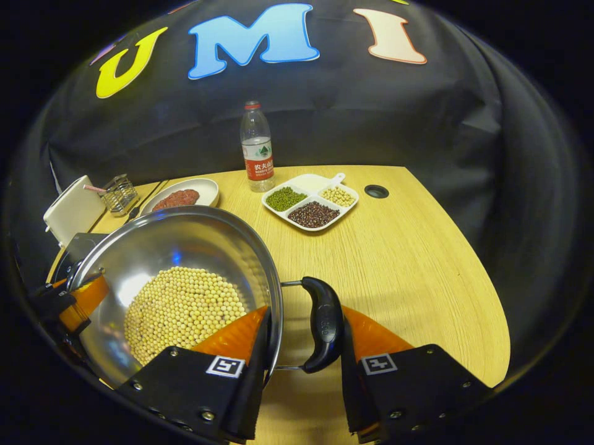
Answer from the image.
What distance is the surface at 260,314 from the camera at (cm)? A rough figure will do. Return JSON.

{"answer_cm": 12}

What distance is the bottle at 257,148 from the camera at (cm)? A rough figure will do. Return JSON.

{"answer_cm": 37}

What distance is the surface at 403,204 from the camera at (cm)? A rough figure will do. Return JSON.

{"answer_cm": 37}

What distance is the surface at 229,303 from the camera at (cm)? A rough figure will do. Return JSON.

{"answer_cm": 18}

